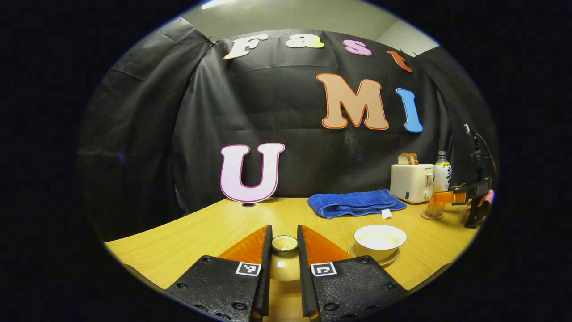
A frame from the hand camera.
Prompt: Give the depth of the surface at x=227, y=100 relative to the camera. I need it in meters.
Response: ~0.63 meters

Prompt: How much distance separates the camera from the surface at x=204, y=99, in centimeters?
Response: ~59 centimeters

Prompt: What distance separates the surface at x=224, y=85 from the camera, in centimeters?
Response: ~62 centimeters

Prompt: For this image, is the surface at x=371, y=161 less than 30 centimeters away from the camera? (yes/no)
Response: No

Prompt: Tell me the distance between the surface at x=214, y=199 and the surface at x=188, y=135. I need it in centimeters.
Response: ~38 centimeters

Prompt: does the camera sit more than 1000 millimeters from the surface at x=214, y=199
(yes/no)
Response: No

